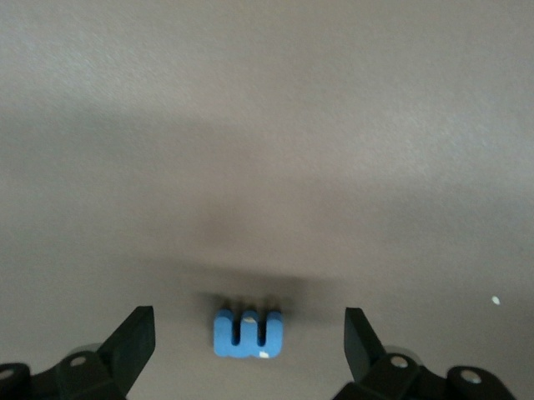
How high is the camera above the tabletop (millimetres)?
162
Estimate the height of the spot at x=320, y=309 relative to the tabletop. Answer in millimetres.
0
